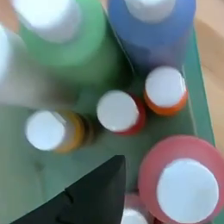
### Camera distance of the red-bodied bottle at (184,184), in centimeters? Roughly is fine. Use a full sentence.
From the viewpoint of this photo, the red-bodied bottle at (184,184) is 12 centimeters away.

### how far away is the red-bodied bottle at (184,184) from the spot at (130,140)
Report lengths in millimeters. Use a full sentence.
The red-bodied bottle at (184,184) lies at a distance from the spot at (130,140) of about 169 millimeters.

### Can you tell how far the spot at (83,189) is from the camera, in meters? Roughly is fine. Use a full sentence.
Looking through the camera, the spot at (83,189) is about 0.08 meters away.

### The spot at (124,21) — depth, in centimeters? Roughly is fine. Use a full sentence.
Along the camera's viewing axis, the spot at (124,21) is 15 centimeters out.

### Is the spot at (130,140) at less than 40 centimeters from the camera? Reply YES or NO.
YES

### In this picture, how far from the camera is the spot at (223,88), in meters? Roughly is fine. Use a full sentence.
In this image, the depth of the spot at (223,88) is roughly 0.27 meters.

